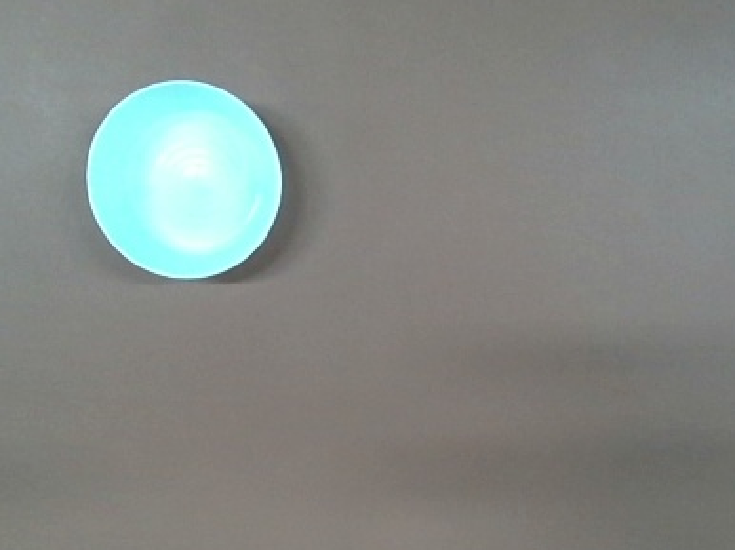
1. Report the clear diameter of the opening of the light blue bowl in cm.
11
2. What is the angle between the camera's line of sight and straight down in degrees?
5
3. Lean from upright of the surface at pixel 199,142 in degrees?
83
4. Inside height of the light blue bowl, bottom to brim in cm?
3
